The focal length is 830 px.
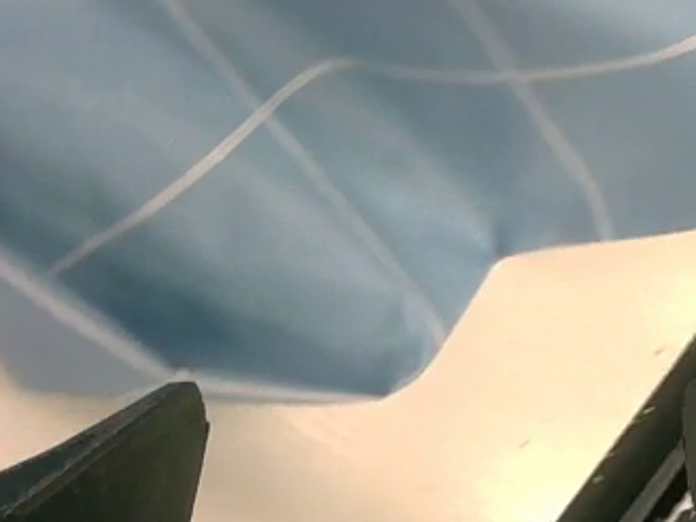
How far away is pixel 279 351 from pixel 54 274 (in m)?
0.06

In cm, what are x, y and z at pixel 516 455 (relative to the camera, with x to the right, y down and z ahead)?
(5.8, 6.7, 28.0)

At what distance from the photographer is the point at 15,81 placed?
18.5cm

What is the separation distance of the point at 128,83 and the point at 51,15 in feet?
0.07

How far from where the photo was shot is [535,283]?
26.5 cm

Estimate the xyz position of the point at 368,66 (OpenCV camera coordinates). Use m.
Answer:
(0.006, -0.049, 0.213)

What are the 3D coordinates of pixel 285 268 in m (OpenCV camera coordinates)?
(-0.015, 0.002, 0.215)

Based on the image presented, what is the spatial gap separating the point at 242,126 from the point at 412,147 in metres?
0.05

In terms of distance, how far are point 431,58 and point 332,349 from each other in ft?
0.26

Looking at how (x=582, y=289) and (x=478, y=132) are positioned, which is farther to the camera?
(x=582, y=289)

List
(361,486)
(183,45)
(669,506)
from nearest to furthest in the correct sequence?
(183,45), (361,486), (669,506)

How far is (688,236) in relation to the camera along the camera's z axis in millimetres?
277

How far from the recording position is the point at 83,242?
0.21 meters

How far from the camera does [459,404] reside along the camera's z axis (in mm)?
269

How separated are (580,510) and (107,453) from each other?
0.23 metres

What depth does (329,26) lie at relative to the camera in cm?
20.5

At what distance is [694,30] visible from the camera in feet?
0.57

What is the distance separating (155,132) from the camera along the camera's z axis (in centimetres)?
19.7

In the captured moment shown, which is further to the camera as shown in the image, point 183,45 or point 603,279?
point 603,279

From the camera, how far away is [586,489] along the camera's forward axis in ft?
0.97

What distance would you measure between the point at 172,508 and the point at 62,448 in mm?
26

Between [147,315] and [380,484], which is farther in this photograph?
[380,484]

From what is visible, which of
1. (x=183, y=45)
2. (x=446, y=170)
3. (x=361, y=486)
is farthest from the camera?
(x=361, y=486)
